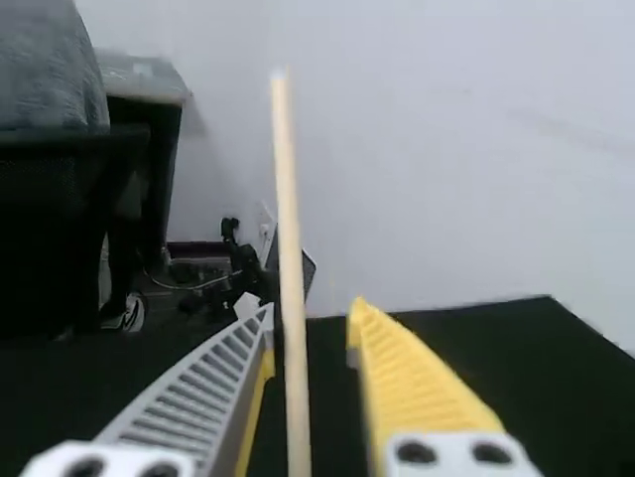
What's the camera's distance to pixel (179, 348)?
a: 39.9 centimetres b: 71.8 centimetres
a
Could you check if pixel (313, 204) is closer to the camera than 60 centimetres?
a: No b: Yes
a
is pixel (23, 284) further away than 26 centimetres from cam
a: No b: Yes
b
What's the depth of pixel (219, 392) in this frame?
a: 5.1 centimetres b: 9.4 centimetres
b
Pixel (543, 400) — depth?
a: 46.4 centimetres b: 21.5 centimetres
a
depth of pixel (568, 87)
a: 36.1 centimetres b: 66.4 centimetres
b
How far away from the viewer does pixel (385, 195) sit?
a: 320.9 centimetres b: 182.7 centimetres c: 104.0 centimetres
c
